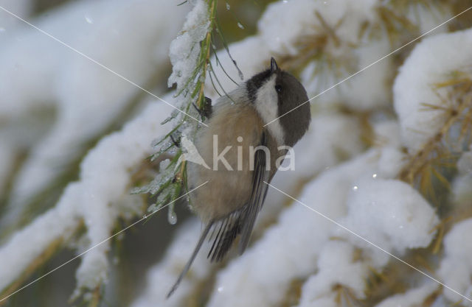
### The length of the small bird at [243, 157] is what in mm?
123

### Report the depth value at the small bird at [243, 157]. [mm]
317

